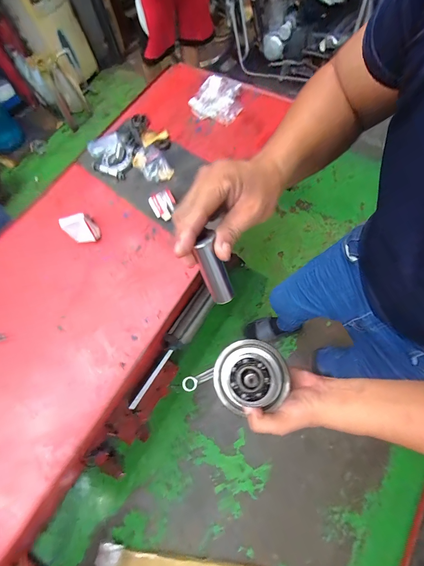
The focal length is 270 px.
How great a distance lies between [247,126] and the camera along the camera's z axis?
0.892 m

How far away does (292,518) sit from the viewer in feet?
3.370

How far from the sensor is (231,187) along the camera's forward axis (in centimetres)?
25.8

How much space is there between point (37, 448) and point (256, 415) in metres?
0.533

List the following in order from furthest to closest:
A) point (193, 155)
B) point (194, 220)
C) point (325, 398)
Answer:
point (193, 155) > point (325, 398) > point (194, 220)

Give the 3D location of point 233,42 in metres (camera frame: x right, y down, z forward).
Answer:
(0.155, -1.739, 1.943)

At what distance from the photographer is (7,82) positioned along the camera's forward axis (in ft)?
6.159

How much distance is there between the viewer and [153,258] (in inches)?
29.70

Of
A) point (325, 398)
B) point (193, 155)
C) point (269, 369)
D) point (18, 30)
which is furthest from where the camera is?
point (18, 30)

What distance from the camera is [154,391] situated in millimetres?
1198

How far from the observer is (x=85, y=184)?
841mm

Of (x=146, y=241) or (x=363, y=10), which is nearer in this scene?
(x=146, y=241)

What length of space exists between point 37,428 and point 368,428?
2.190 feet

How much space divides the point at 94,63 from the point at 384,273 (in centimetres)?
268.0

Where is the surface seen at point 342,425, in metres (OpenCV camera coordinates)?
(0.162, 0.177, 0.335)

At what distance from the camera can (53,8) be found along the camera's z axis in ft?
5.105

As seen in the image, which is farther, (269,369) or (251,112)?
(251,112)

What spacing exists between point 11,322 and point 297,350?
1087 mm

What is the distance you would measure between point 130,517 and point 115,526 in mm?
62

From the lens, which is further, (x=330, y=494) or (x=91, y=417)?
(x=330, y=494)

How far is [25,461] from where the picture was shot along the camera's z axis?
0.573 m

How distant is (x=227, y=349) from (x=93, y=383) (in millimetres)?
438

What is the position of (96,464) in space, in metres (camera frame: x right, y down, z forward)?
(-0.475, 0.745, 1.113)
